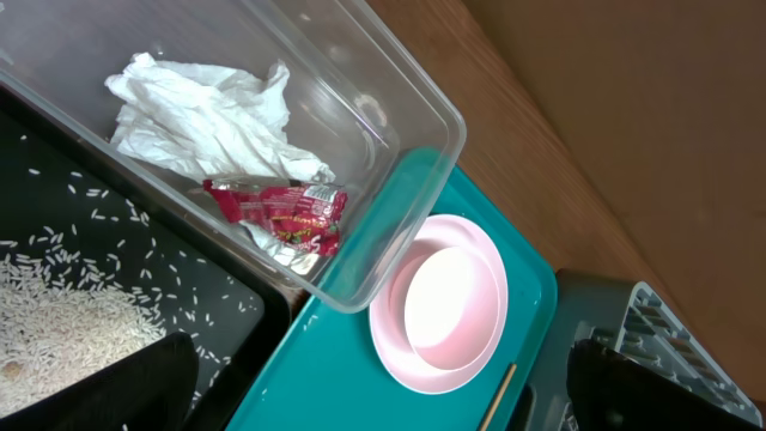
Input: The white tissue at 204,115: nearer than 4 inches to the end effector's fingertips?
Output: nope
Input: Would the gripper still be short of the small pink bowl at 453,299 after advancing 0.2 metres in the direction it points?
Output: yep
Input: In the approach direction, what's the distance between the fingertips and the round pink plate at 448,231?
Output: around 30.4 centimetres
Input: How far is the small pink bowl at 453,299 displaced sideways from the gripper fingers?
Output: right by 7.6 centimetres
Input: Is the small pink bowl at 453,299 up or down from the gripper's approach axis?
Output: down
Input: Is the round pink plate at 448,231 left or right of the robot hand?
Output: right
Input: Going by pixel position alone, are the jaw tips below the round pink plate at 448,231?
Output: yep
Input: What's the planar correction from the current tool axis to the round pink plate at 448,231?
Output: right by 6.8 centimetres and down by 12.9 centimetres
